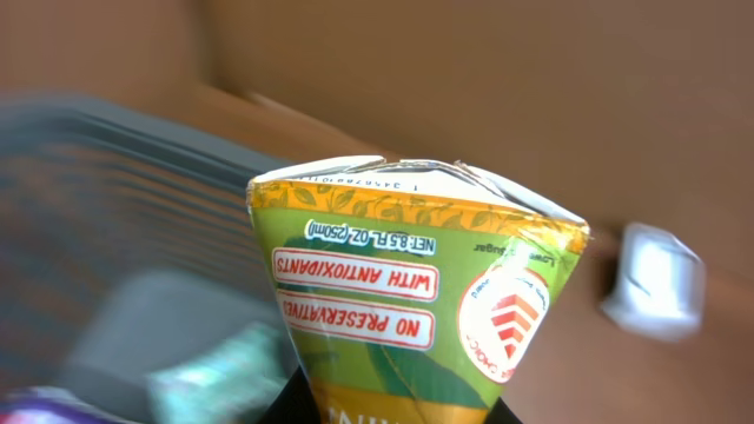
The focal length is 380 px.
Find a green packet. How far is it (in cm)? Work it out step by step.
Pixel: (422, 253)
Edges: (276, 290), (560, 290)
Apparent size = 560 - 276 = 284 px
True size ≈ 5.2 cm
Depth = focal length × true size / apparent size = 380 × 5.2 / 284 = 7.0 cm
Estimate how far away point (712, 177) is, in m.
0.523
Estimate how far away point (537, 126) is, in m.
0.565
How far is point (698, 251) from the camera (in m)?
0.631
